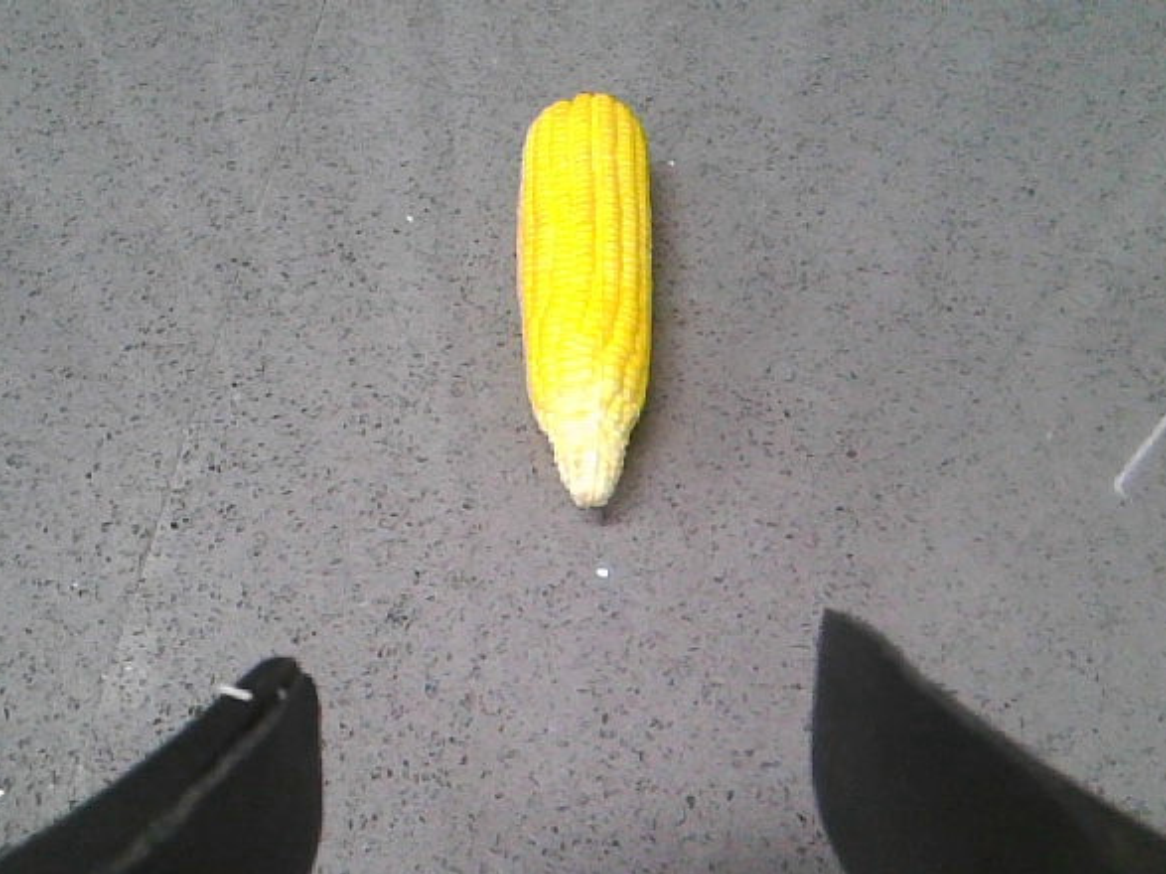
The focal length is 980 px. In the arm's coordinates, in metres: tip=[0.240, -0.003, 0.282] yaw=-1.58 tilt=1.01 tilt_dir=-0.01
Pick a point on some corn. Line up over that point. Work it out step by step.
Corn: pixel (584, 243)
Going straight down, the gripper lands: below the picture
Error right in the picture: about 0.007 m
Error up in the picture: about 0.222 m
Picture right, in the arm's axes = (cos(yaw), sin(yaw)) = (cos(-1.58), sin(-1.58)) = (-0.009, -1.000)
Picture up, in the arm's axes = (-sin(yaw), cos(yaw)) = (1.000, -0.009)
Move = error right * picture right + error up * picture up = 0.007 * (-0.009, -1.000) + 0.222 * (1.000, -0.009) = (0.222, -0.009) m
Target = tip + move = (0.240, -0.003) + (0.222, -0.009) = (0.462, -0.012) m
Length of the move = sqrt(0.222^2 + (-0.009)^2) = 0.222 m
Lined up before the move (within 0.02 m)? 0.222 >= 0.02, so no
